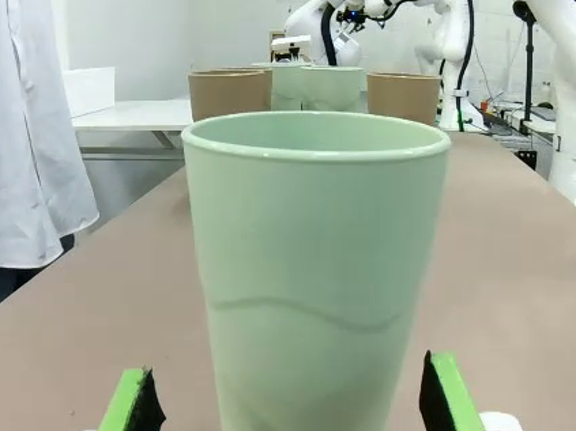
Give the depth of pixel (360, 292) relative to the camera. No need to be exact.
Answer: 6 inches.
Give the depth of pixel (112, 109) relative to the camera. No need to be exact.
Answer: 64 inches.
Give the depth of pixel (320, 272) relative to the camera. No need to be exact.
Answer: 5 inches.
Give the depth of pixel (151, 76) relative to the camera. No need to be exact.
Answer: 108 inches.
Give the depth of pixel (473, 299) relative to the camera. No need to be exact.
Answer: 15 inches.
Give the depth of pixel (23, 210) relative to the camera. No need to be exact.
Answer: 25 inches.
How far from pixel (23, 210) is pixel (285, 397)? No need to be exact.
Answer: 24 inches.
